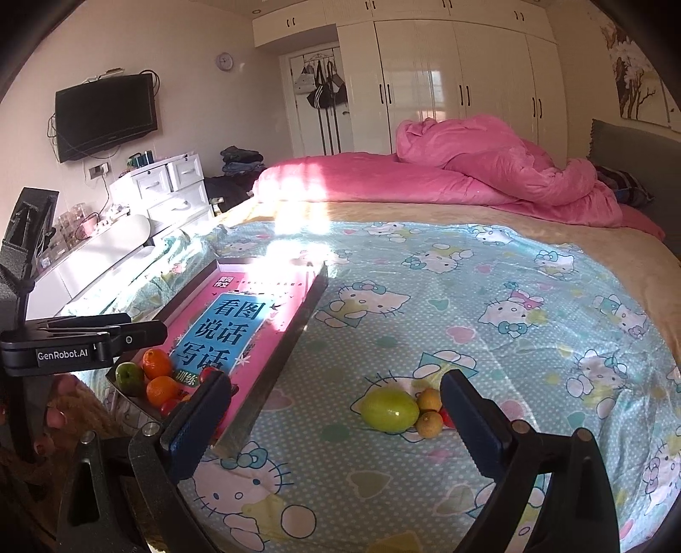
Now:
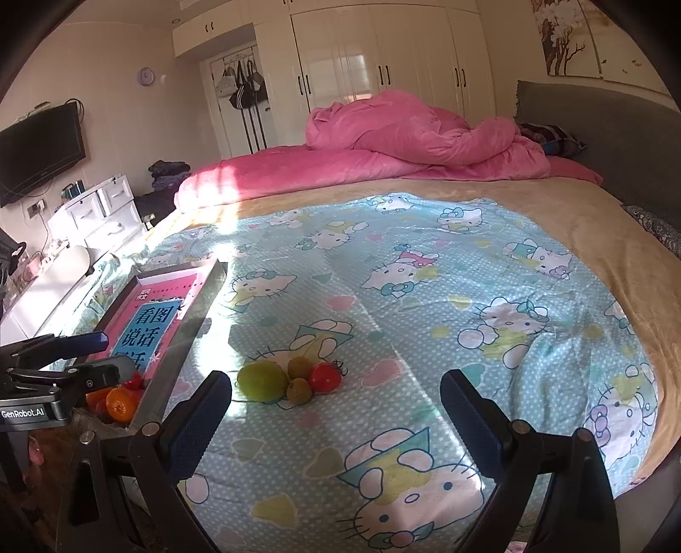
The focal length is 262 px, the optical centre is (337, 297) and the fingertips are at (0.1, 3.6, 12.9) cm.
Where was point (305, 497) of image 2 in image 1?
[432, 534]
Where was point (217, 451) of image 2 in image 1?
[330, 482]
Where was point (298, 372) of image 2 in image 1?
[430, 405]
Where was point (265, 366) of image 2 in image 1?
[394, 394]
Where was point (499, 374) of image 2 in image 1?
[594, 423]
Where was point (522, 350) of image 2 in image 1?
[610, 403]
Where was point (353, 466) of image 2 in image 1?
[483, 503]
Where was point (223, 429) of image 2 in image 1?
[337, 458]
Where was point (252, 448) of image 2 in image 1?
[376, 483]
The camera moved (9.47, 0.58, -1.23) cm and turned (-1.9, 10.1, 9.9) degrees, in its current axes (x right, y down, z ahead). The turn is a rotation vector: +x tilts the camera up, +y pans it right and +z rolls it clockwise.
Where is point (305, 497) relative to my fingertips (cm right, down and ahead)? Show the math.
In image 1: (432, 534)
Lens distortion: too large to triangulate
Estimated depth ≈ 14.6 cm
Right of the camera ≈ -2.3 cm
Down from the camera ≈ 14.3 cm
From the fingertips = (right, down, depth) − fingertips = (-2.3, 14.3, 14.6) − (0.1, 3.6, 12.9) = (-2.4, 10.7, 1.7) cm
Between the fingers? no
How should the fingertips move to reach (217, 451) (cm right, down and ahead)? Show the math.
In image 1: (330, 482)
Lens distortion: too large to triangulate
Estimated depth ≈ 18.3 cm
Right of the camera ≈ -10.5 cm
Down from the camera ≈ 13.4 cm
From the fingertips = (right, down, depth) − fingertips = (-10.5, 13.4, 18.3) − (0.1, 3.6, 12.9) = (-10.6, 9.8, 5.4) cm
Between the fingers? no
